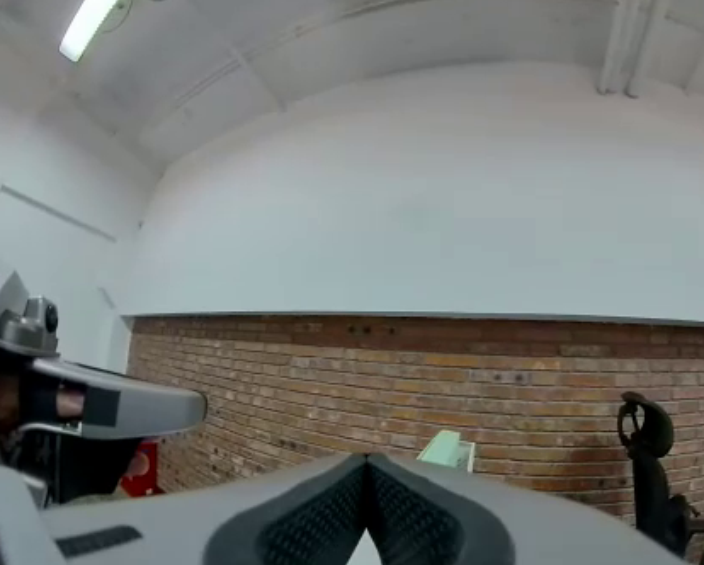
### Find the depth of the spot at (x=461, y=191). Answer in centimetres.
103.2 cm

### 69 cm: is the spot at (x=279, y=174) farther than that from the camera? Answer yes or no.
yes

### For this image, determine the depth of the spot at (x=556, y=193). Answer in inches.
34.2 in

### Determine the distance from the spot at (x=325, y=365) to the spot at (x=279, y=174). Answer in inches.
45.6 in

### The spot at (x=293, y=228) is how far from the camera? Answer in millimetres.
1321 mm

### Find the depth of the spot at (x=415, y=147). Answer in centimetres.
120.9 cm

